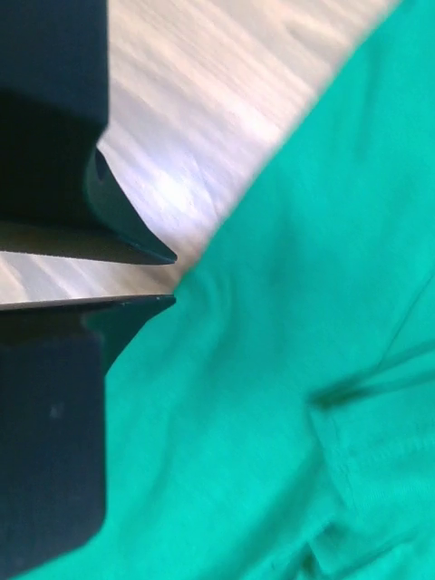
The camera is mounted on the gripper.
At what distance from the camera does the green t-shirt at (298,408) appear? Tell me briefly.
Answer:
Looks like 14.6 centimetres.
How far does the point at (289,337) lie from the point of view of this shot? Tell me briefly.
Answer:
Roughly 14.5 centimetres from the viewpoint.
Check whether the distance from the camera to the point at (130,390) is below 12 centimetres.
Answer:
nope
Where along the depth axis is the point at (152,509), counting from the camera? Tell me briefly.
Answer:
Depth: 15.9 centimetres.
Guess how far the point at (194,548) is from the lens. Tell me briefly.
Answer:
15.5 centimetres from the camera.
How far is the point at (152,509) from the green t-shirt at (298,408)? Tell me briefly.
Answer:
About 8.2 centimetres.
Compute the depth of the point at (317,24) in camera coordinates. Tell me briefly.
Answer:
13.9 centimetres.
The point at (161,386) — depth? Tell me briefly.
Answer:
Approximately 15.7 centimetres.
